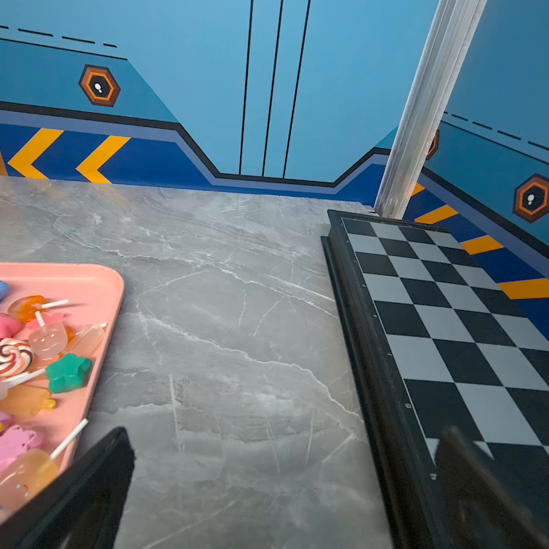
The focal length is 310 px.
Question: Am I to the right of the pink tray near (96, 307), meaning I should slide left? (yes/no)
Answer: Yes

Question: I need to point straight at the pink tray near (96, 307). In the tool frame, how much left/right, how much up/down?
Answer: 0.151 m left, 0.048 m down

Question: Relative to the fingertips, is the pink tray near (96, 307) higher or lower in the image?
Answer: Higher

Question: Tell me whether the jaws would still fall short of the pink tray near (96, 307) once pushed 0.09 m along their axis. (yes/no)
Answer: Yes

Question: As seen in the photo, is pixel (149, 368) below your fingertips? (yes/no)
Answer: No

